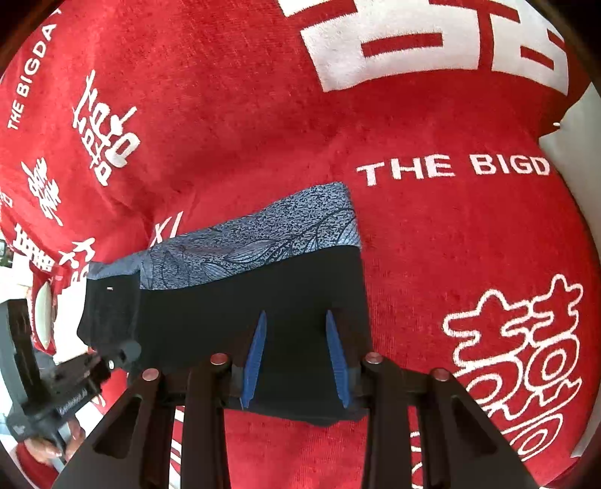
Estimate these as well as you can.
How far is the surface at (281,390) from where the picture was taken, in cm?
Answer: 13.9 cm
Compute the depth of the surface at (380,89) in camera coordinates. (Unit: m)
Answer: 0.158 m
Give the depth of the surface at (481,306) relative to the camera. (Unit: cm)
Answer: 13.0 cm
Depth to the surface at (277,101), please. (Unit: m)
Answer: 0.178 m
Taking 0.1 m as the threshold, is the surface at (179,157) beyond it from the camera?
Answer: yes
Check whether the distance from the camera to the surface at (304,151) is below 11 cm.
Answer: no
